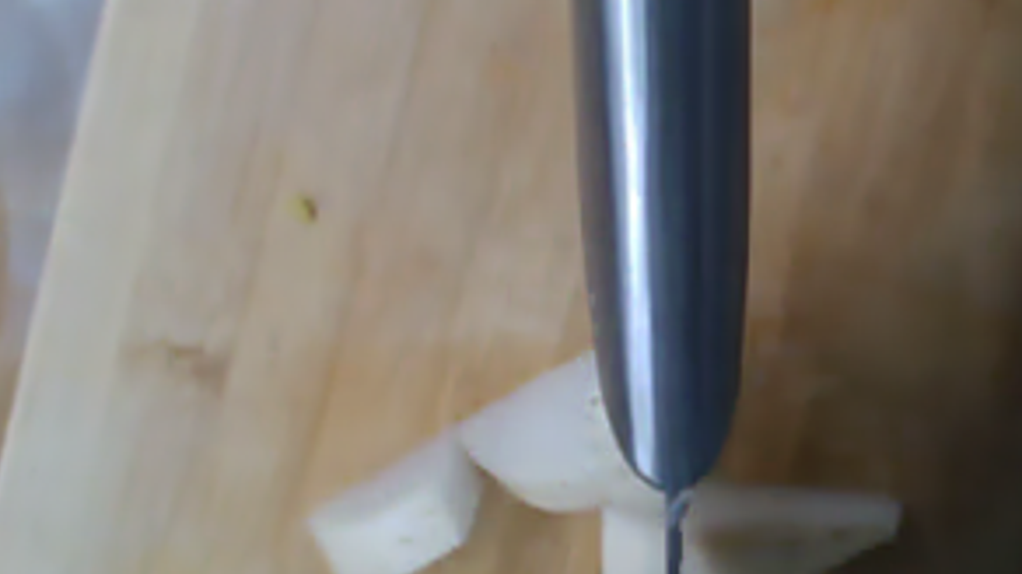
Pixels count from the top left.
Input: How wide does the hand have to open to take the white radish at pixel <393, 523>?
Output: It's about 1.8 centimeters across.
